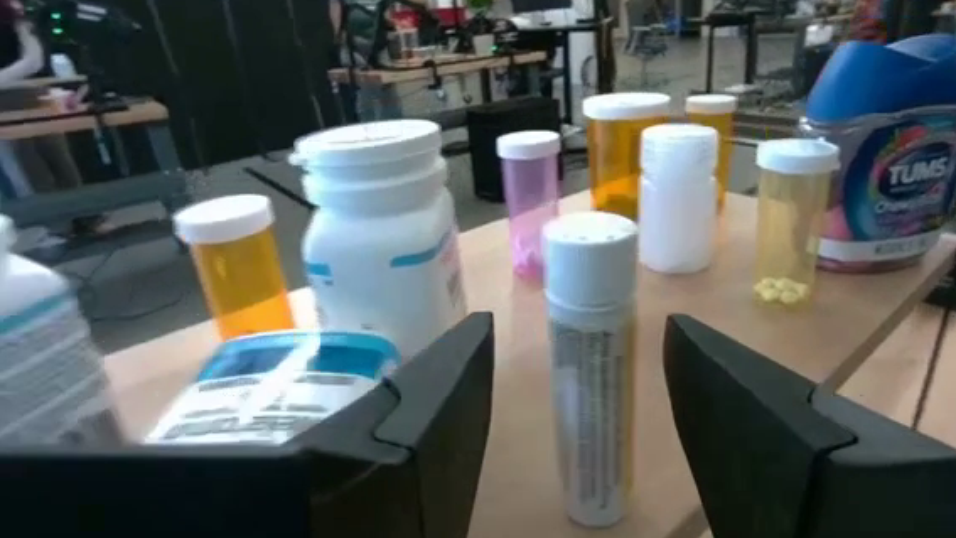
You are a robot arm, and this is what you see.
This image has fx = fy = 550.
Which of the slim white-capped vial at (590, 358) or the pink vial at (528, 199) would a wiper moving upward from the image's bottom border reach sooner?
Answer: the slim white-capped vial
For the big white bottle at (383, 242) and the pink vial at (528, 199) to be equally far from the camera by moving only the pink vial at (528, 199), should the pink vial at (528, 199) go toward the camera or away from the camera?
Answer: toward the camera
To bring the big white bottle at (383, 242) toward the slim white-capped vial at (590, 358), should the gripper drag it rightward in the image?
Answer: yes
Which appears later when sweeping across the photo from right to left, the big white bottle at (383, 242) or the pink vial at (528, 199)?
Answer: the big white bottle
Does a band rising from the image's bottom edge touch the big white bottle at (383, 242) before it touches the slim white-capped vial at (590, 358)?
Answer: no
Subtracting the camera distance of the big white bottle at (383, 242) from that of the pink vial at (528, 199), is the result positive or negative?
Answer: positive
